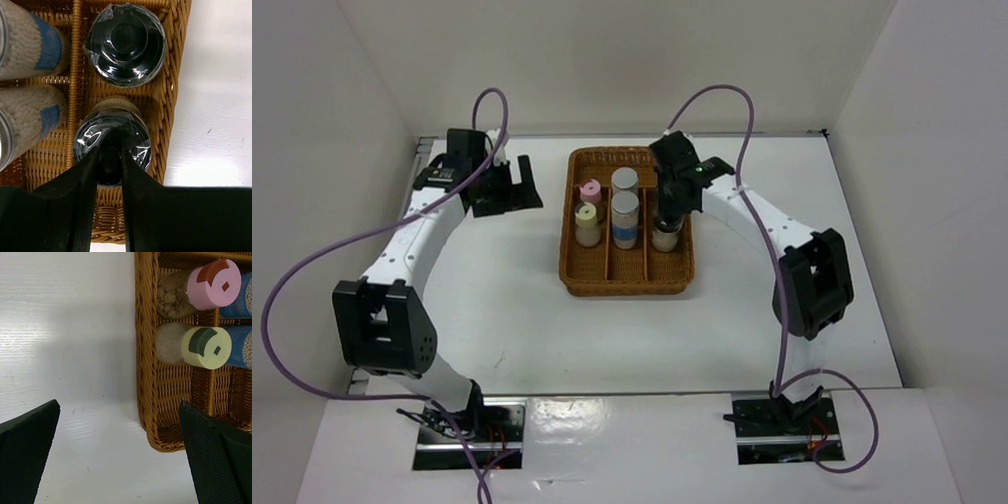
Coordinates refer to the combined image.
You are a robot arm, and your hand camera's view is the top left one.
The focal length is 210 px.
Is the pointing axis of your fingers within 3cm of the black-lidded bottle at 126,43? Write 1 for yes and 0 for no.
0
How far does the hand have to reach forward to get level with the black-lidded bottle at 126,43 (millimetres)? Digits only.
39
